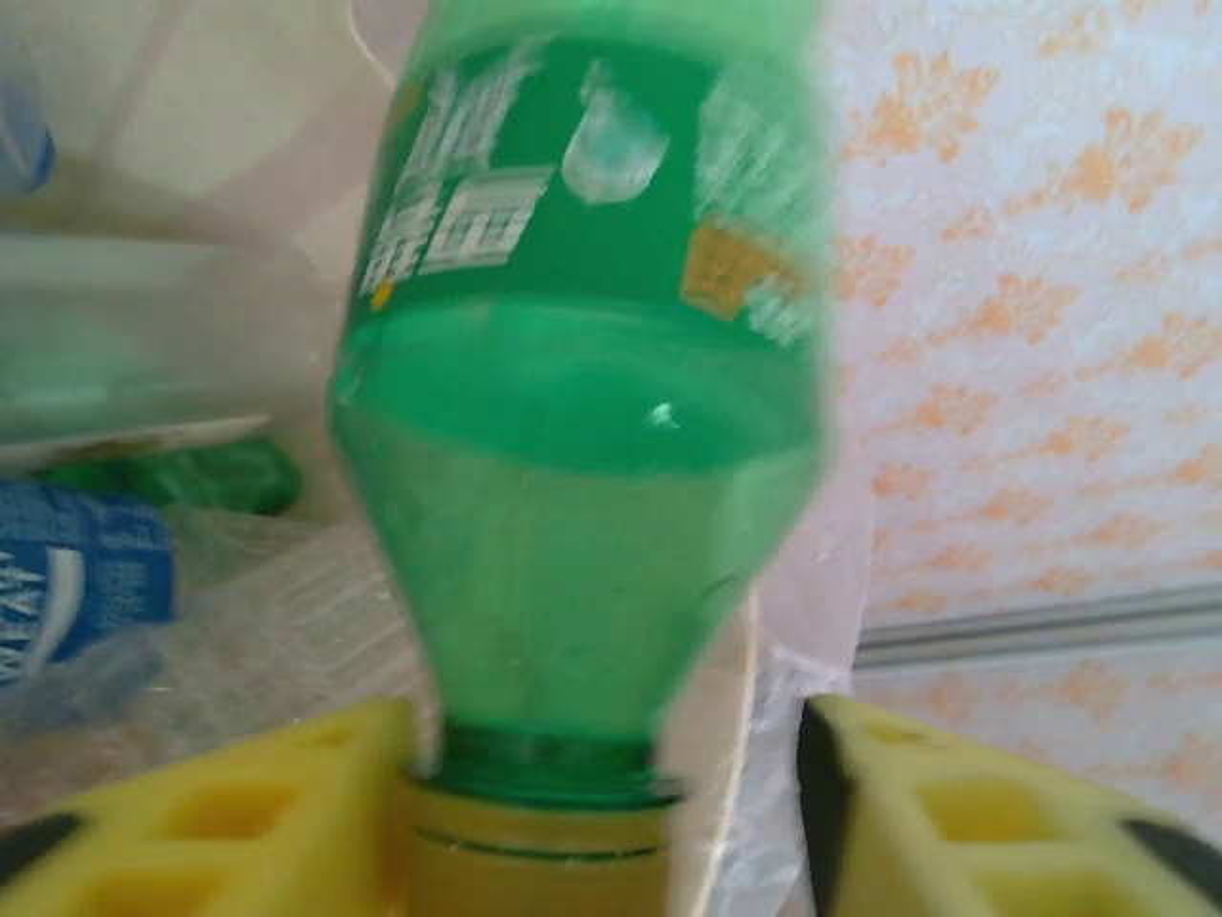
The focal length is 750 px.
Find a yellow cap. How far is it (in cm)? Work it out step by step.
Location: (482, 858)
Edge pixels: (409, 851), (667, 851)
Span in pixels = 667 - 409 = 258 px
True span ≈ 2.8 cm
Distance = focal length · true span / span in pixels = 750 · 2.8 / 258 = 8.1 cm
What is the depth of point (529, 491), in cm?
7.7
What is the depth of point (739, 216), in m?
0.082
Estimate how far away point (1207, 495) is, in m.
0.531
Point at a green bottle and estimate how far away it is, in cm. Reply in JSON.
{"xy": [579, 421], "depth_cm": 7.6}
